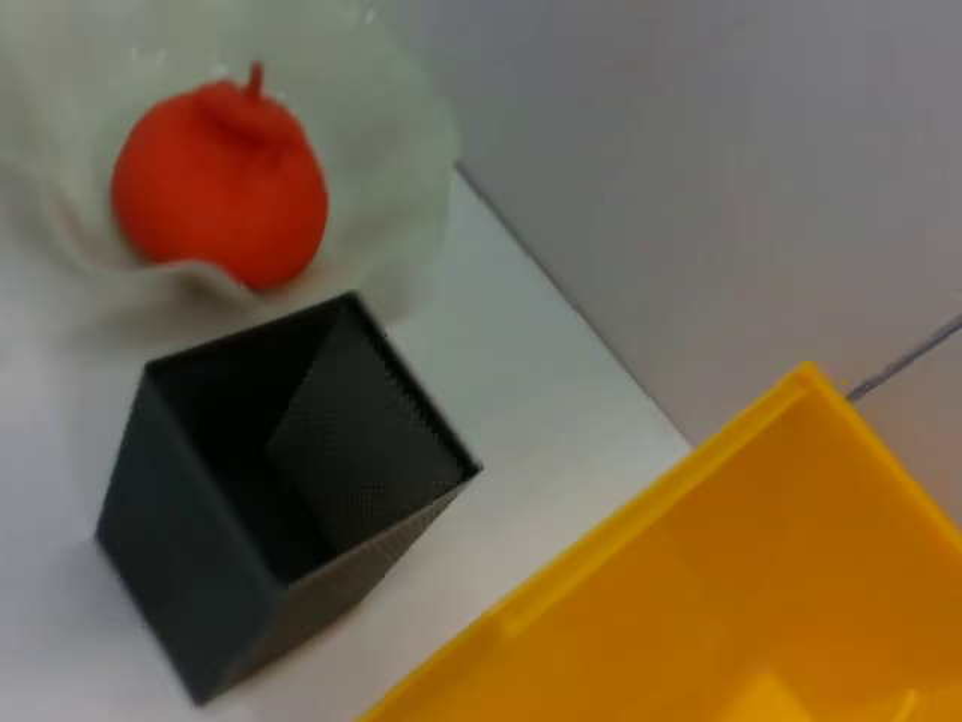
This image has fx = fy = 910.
Let's figure out how wide the orange is. In centimetres, please. Format: JSON
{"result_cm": 8}

Which is more close to camera, the orange or the plate? Format: JSON
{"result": "orange"}

distance the orange @ (218, 179) and the plate @ (415, 167)
In centimetres, please. Format: JSON
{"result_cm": 12}

